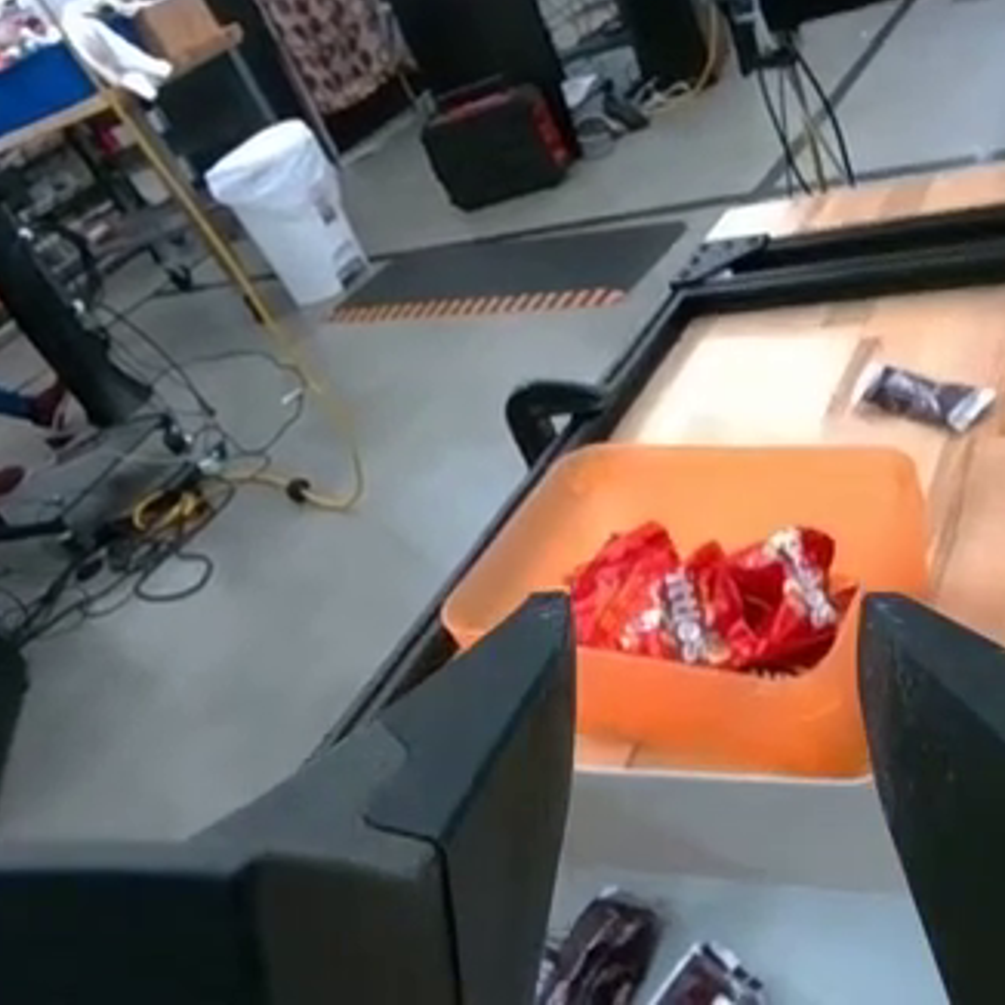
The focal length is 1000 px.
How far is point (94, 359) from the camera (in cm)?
331.4
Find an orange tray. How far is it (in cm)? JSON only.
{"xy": [766, 726], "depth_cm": 35.0}
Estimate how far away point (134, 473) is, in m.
3.133
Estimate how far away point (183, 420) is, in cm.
343.9
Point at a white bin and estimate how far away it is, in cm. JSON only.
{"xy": [272, 183], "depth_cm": 381.7}
